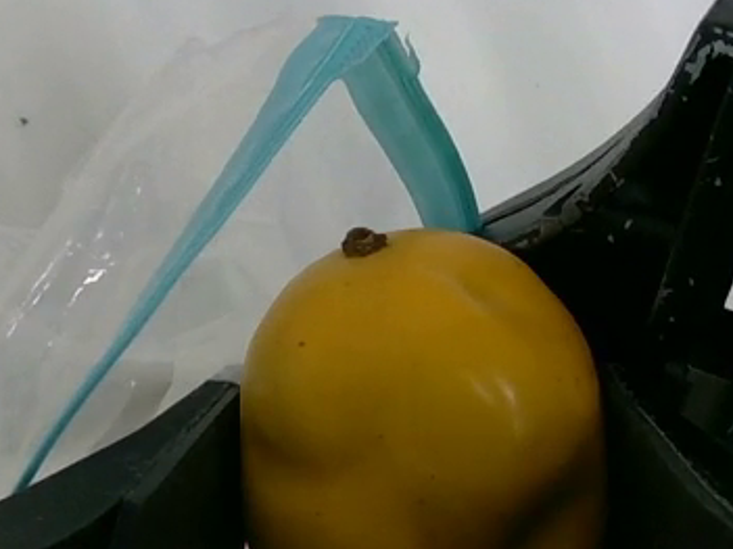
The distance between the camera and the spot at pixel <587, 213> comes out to 0.137 meters.
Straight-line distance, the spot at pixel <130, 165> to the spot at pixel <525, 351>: 0.190 meters.
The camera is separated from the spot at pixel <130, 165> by 0.269 meters.
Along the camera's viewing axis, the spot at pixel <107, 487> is 0.092 meters out.
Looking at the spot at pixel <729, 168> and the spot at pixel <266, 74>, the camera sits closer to the spot at pixel <729, 168>.
